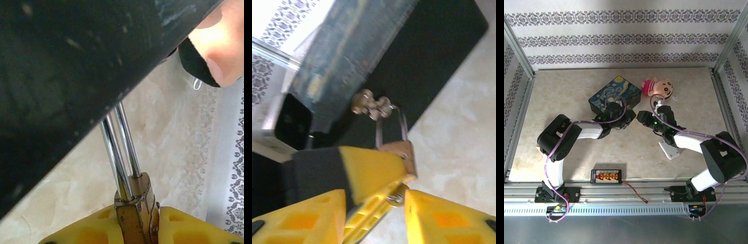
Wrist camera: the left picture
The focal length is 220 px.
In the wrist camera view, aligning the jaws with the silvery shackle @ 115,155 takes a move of 11 mm to the left and 35 mm up.
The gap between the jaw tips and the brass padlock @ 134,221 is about 22 mm.
